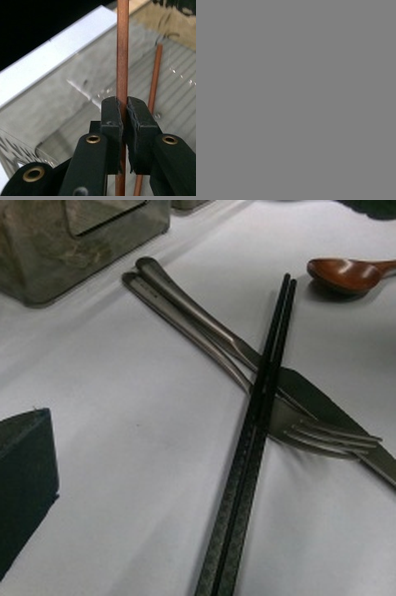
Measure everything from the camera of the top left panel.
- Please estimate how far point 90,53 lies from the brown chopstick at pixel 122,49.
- Somewhere around 101 mm.
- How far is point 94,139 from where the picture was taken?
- Around 69 mm.
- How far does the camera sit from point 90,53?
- The depth is 182 mm.
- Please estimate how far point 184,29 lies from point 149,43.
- About 55 mm.
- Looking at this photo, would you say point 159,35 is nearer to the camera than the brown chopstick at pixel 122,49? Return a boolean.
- False
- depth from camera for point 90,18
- Depth: 329 mm.
